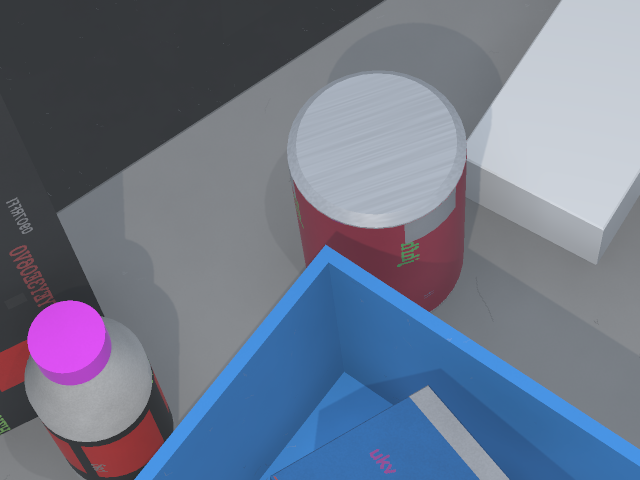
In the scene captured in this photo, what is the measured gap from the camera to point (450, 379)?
65.1cm

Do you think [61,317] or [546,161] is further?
[546,161]

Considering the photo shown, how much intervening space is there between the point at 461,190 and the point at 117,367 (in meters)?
0.159

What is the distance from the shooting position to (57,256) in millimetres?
630

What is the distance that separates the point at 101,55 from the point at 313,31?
215mm

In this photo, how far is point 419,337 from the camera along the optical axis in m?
0.635

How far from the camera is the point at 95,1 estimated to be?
1.675 m

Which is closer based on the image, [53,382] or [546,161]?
[53,382]

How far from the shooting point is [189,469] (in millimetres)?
630

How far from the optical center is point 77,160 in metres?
1.594

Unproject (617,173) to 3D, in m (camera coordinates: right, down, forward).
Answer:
(0.134, -0.030, 0.734)

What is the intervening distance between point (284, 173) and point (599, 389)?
183 millimetres

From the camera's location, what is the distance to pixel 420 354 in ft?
2.133

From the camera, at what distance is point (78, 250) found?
0.778 meters

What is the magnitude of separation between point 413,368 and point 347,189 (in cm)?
7.9

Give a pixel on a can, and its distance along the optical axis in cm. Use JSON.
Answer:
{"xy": [383, 181], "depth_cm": 65.9}

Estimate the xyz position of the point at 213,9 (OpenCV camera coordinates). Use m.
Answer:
(-0.108, -0.235, 1.661)

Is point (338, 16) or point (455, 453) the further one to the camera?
point (338, 16)
